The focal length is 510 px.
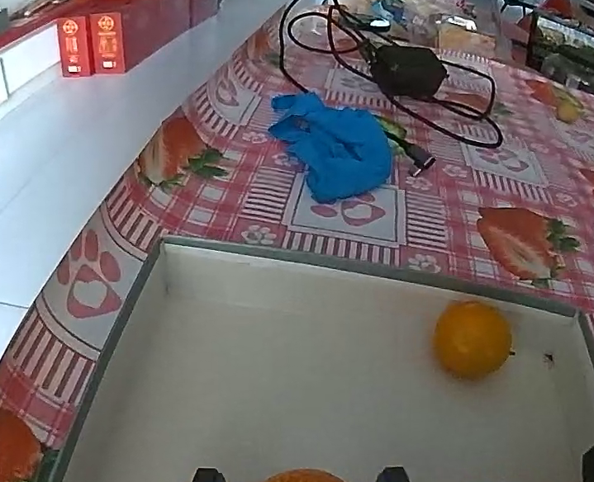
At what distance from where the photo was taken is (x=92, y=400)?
16.3cm

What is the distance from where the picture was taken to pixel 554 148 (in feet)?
1.492

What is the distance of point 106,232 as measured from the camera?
24.8cm

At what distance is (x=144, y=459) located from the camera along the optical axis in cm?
17.4

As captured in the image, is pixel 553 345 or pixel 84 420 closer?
pixel 84 420

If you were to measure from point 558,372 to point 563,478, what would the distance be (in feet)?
0.193

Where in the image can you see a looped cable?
[406, 70]

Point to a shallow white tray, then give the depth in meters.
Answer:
(146, 322), 0.214 meters

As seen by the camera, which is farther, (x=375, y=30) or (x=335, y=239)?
(x=375, y=30)

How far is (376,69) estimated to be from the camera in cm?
47.9

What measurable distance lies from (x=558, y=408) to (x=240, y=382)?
15.1 centimetres

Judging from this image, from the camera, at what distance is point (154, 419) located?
0.621ft

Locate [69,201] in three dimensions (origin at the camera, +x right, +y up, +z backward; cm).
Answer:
(-61.3, 13.0, -129.2)

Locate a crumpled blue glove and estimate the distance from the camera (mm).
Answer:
[336, 148], 365 mm

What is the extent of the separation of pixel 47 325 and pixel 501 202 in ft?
1.012

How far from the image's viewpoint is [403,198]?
13.47 inches

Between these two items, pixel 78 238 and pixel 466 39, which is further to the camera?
pixel 466 39

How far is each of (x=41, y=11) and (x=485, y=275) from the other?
2340 millimetres

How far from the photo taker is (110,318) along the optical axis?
8.94 inches

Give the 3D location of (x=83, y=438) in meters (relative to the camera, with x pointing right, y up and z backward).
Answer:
(-0.075, -0.065, -0.155)
